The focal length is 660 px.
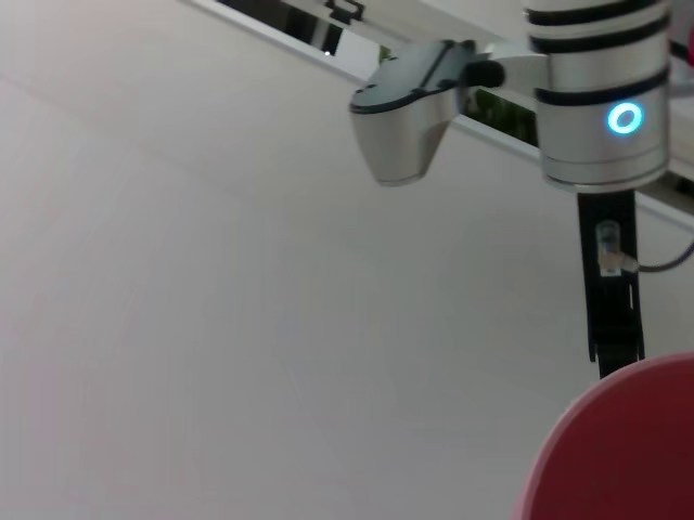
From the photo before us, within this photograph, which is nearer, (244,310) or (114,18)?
(244,310)

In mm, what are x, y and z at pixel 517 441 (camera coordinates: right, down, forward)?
(168, 169, 627)

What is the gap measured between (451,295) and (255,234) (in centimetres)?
22.5

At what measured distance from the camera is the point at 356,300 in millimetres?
693

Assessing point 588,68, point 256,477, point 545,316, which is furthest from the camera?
point 545,316

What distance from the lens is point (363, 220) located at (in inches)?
29.79

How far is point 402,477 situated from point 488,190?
0.382 meters

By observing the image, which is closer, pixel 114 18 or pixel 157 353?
pixel 157 353

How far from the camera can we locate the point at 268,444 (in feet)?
1.879

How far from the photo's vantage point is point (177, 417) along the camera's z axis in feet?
1.874

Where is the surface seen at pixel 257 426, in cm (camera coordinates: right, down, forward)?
(-7.2, 14.3, 58.0)

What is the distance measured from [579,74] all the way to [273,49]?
0.656m

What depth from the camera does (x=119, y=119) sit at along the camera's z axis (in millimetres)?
761

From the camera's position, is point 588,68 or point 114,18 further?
point 114,18

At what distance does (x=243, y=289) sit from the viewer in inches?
26.36

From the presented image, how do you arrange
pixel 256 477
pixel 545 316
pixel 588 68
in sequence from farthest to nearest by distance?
pixel 545 316 > pixel 256 477 > pixel 588 68

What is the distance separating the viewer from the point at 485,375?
669 millimetres

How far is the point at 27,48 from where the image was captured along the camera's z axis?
2.601 feet

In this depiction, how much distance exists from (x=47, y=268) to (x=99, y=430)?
18.0 cm

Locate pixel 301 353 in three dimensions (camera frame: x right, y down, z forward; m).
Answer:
(-0.037, 0.088, 0.638)

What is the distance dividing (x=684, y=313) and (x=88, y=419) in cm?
66.9

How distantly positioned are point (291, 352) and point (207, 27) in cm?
47.9

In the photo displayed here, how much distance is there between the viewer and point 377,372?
2.110 feet
